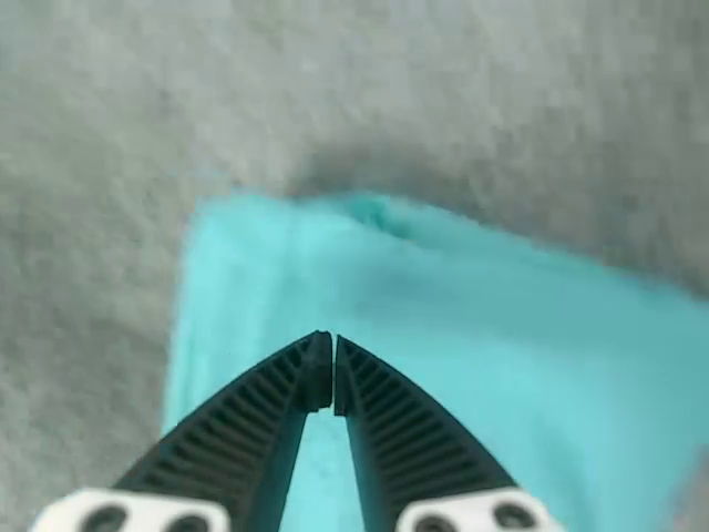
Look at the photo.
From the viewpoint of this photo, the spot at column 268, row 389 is 10.8 centimeters away.
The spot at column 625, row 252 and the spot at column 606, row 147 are 3.4 centimeters apart.
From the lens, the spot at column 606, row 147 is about 15.8 centimeters away.
